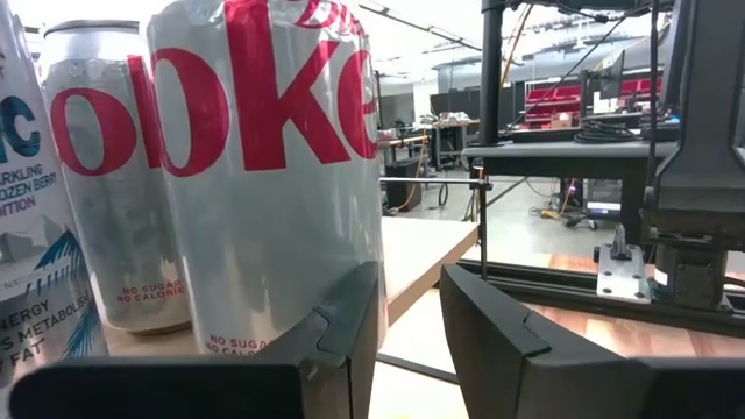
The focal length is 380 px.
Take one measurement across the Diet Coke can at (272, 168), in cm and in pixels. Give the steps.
Physical size ≈ 5.9 cm
Opposite edges: (167, 182), (376, 155)
Size in the image = √((376 − 167)² + (182 − 155)²) = 211 px
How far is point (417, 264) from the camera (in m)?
0.214
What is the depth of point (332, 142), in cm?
9.9
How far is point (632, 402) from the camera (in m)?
0.037
